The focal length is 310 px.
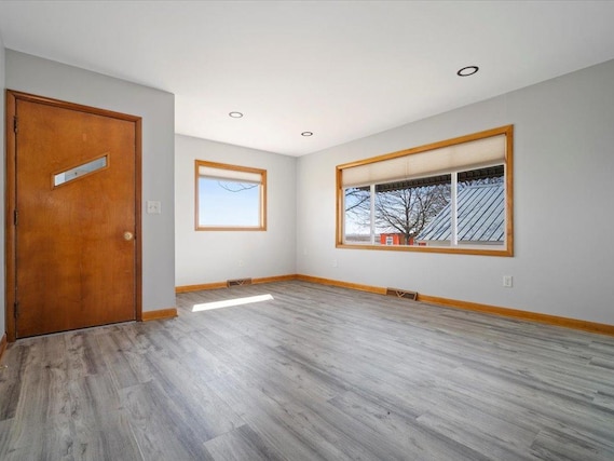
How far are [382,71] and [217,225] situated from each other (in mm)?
3590

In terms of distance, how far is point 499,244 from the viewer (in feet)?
12.9

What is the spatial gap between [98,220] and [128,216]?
28 centimetres

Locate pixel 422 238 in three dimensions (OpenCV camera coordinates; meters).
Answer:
(1.71, 0.11, 4.69)

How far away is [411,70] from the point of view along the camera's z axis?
3082 millimetres

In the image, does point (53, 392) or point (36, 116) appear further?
point (36, 116)

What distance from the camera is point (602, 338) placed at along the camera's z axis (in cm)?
289

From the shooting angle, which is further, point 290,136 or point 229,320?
point 290,136

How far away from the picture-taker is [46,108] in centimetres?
274

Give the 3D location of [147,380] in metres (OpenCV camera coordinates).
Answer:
(-1.02, 0.96, 1.92)

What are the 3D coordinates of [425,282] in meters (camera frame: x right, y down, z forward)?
(1.63, 0.72, 4.34)

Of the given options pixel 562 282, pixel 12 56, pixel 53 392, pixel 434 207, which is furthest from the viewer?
pixel 434 207

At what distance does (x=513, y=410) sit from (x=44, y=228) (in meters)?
3.77

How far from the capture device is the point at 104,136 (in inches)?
120

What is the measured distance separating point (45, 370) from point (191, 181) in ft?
11.3

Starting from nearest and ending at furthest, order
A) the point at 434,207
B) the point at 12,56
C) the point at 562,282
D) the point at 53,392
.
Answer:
the point at 53,392
the point at 12,56
the point at 562,282
the point at 434,207

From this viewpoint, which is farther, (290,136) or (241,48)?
(290,136)

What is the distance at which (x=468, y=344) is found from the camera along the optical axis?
267 centimetres

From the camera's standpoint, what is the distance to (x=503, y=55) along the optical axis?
2.86m

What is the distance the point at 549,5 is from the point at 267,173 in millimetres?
4494

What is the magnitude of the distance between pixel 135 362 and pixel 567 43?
4307mm

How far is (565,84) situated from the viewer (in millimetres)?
3274

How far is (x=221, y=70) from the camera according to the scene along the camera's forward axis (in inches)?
119
